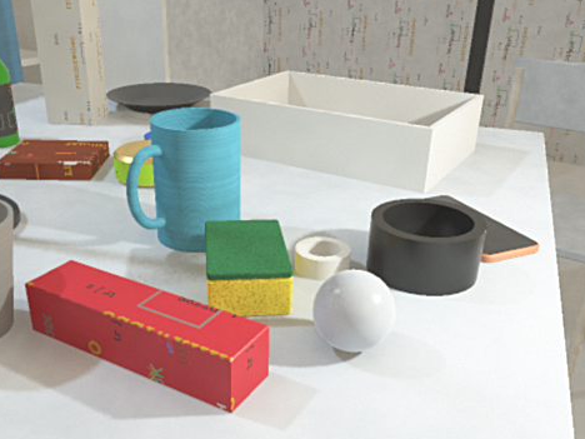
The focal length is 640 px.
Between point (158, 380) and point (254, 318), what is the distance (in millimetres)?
102

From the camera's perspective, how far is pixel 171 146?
54.4 cm

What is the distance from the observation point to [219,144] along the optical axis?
1.799 ft

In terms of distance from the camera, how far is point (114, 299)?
42.1cm

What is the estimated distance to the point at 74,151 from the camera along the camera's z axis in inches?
30.63

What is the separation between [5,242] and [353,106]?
635 millimetres

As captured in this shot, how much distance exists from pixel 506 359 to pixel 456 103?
512 mm

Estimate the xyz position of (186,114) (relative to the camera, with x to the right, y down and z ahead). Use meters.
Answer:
(-0.101, -0.099, 0.606)

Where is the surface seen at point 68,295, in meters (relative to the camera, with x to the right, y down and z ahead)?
(-0.153, 0.052, 0.423)

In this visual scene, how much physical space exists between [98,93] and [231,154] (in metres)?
0.510

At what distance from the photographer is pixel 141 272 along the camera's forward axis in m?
0.542

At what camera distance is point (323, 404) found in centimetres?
39.1

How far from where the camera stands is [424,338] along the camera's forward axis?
46.4 centimetres

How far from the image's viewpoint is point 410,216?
0.586 metres

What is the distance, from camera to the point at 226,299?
47.2cm

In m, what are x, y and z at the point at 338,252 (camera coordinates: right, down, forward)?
(0.040, 0.029, 0.563)
